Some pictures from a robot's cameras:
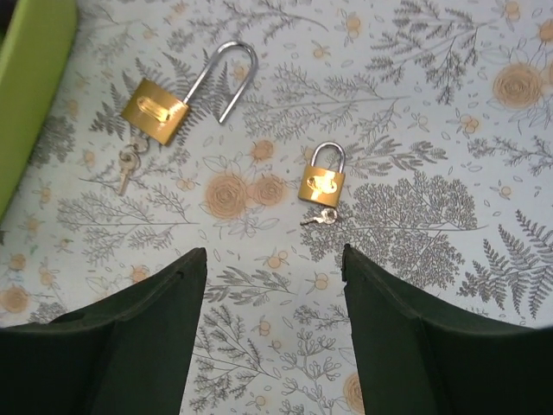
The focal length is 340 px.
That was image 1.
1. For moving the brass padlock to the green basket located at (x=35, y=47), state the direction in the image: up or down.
up
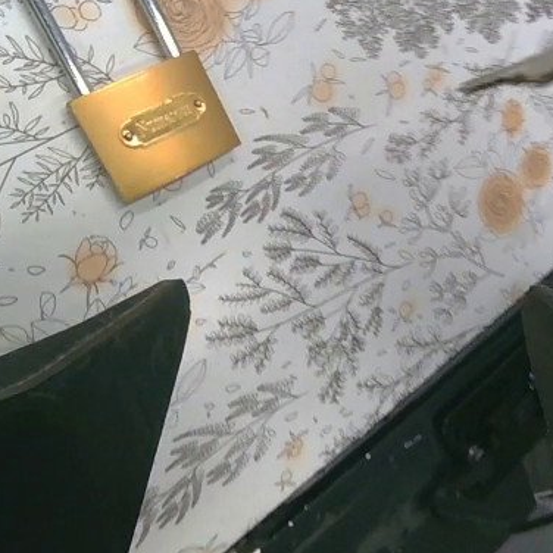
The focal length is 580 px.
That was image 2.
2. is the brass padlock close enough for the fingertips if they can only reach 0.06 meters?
No.
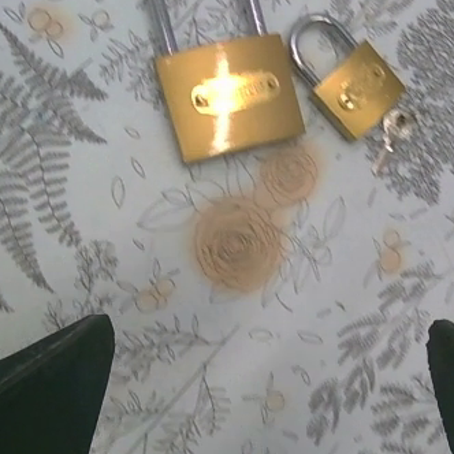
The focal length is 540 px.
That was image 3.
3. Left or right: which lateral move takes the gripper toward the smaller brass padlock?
right
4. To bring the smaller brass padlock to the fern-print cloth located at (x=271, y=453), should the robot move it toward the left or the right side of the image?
left
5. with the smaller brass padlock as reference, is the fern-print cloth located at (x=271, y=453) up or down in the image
down
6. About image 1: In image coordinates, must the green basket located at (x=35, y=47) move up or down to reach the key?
down
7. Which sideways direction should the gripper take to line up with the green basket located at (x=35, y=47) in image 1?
left
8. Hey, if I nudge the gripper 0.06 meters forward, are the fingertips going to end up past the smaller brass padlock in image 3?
No.
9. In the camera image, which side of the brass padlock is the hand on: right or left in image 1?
left
